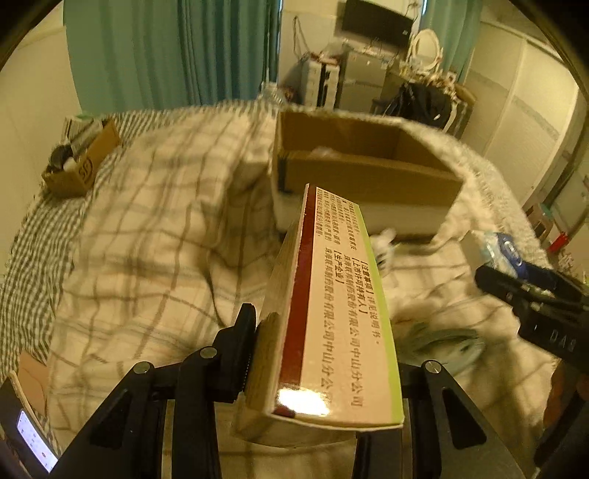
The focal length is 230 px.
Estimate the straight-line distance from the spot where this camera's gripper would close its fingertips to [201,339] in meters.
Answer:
0.12

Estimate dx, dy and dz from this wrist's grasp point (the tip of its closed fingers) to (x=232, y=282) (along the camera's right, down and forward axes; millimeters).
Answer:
(-62, 1, 127)

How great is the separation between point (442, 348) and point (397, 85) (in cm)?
235.7

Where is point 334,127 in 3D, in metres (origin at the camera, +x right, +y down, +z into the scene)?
(0.078, -0.201, 0.321)

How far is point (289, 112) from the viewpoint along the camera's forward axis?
30.2cm

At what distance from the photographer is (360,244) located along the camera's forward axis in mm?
97

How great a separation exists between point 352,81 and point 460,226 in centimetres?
189.3

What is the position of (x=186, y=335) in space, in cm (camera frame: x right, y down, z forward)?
(-9.5, 7.9, 19.1)

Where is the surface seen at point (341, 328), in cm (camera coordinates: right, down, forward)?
(1.6, 2.2, 6.1)

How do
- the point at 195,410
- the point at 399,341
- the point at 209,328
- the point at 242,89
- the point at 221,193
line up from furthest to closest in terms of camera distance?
1. the point at 242,89
2. the point at 221,193
3. the point at 209,328
4. the point at 399,341
5. the point at 195,410

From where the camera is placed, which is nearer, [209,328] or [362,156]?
[209,328]

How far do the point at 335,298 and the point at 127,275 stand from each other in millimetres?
237

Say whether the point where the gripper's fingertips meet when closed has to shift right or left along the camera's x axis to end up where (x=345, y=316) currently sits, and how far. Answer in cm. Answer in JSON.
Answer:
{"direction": "right", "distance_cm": 1.8}

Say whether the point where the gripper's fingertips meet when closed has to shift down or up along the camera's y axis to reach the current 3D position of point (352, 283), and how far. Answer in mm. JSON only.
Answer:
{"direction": "up", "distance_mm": 24}

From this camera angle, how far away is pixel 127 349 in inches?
6.06

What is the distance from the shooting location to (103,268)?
19.9cm

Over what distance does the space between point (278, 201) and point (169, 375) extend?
0.18 meters

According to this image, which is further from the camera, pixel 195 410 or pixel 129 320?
pixel 129 320

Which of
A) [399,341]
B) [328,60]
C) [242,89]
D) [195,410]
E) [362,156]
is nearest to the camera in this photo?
[195,410]

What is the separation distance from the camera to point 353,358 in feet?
0.18

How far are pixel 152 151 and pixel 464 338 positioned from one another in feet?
1.63

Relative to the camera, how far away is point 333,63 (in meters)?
1.38

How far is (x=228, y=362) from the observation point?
0.07 metres

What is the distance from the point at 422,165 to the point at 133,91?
4.832 feet

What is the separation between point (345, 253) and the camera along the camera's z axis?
0.09m

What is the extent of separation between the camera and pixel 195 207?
0.26m

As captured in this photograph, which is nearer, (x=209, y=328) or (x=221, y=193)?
(x=209, y=328)
